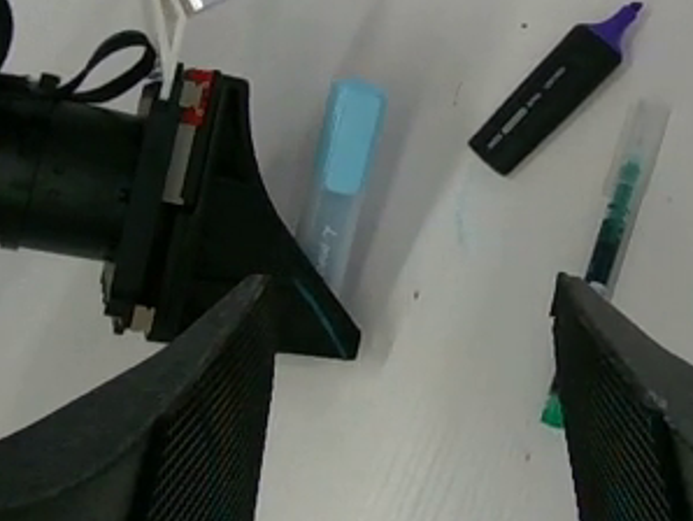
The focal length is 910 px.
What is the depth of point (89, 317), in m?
0.44
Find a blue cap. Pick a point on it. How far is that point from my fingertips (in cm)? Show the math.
Where the fingertips would meet: pixel (409, 301), depth ≈ 14.9 cm
Blue cap: pixel (356, 103), depth ≈ 36.4 cm
Ahead = object depth - fingertip depth = 36.4 - 14.9 = 21.5 cm
Right of the fingertips ≈ -2.4 cm
Down from the fingertips ≈ -4.9 cm
Distance = sqrt(ahead^2 + right^2 + down^2) = sqrt(21.5^2 + (-2.4)^2 + (-4.9)^2) = 22.2 cm
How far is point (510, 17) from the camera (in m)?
0.43
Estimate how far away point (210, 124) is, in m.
0.32
